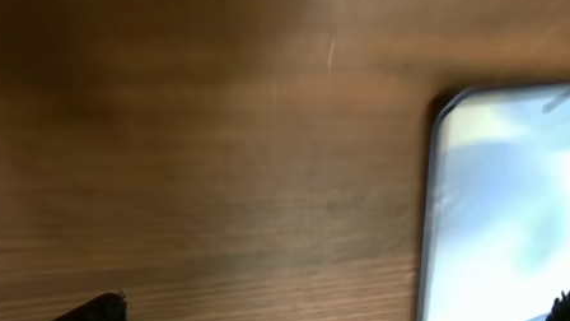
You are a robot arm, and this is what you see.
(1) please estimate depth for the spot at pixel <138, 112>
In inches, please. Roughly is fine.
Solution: From the viewpoint of this photo, the spot at pixel <138, 112> is 5 inches away.
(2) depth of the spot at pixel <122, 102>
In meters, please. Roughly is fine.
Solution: In this image, the depth of the spot at pixel <122, 102> is roughly 0.13 meters.
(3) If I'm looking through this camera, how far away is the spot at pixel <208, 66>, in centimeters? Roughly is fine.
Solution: The distance from the camera to the spot at pixel <208, 66> is 12 centimeters.
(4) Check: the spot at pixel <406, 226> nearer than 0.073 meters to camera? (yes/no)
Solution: no
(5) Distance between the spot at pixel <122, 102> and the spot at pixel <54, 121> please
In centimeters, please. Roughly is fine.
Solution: Taking depth into account, the spot at pixel <122, 102> and the spot at pixel <54, 121> are 2 centimeters apart.
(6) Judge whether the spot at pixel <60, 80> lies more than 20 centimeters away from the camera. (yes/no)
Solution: no
